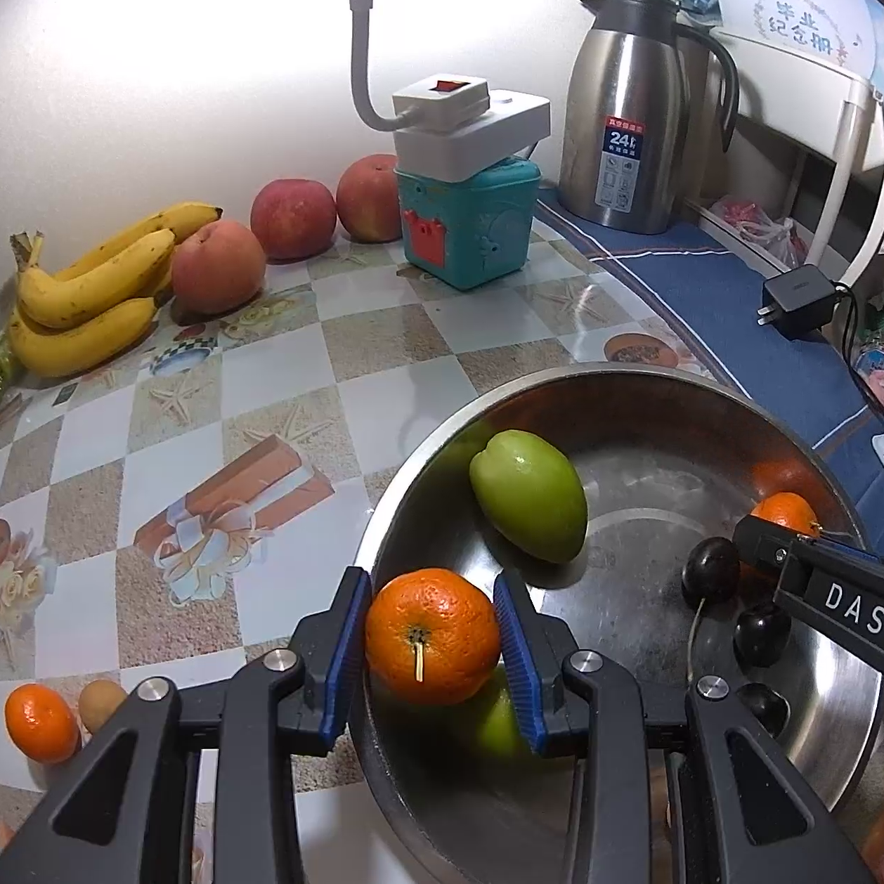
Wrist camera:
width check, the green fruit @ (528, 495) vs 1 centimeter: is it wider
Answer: Yes
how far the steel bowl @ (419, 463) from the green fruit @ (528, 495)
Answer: They're about 4.1 centimeters apart.
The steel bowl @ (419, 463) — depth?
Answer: I'd say 15.7 centimeters.
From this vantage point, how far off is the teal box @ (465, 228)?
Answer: It's roughly 23.8 centimeters from the lens.
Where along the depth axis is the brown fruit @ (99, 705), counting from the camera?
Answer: Maybe 11.2 centimeters.
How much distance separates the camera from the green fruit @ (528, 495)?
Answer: The depth is 14.8 centimeters.
